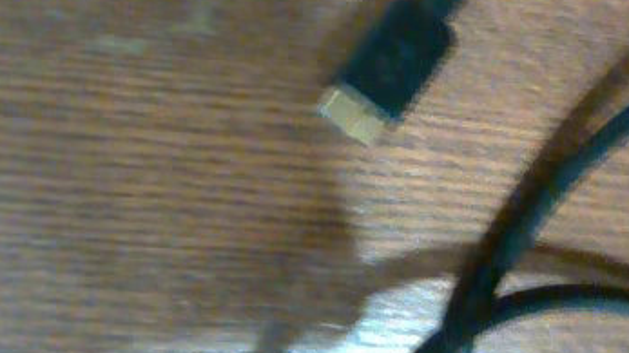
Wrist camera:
Prompt: I'd like the distance from the camera to the spot at pixel [604, 181]. Use metres.
Response: It's about 0.13 m away.

Prompt: How far is the spot at pixel [604, 181] away from the spot at pixel [341, 113]? Use metres.
Response: Straight line: 0.06 m.

Prompt: How far is the spot at pixel [247, 210] from me, looking through this camera? Use metres.
Response: Maybe 0.12 m.

Prompt: How far into the scene is the spot at pixel [479, 125], counting from the camera? Use metres.
Response: Somewhere near 0.12 m.

Prompt: Any idea how far the spot at pixel [435, 2] is from the spot at pixel [142, 348]? Use metres.
Response: The distance is about 0.09 m.

Prompt: What distance separates the spot at pixel [341, 113] from the camera? Use metres.
Response: Estimated at 0.11 m.

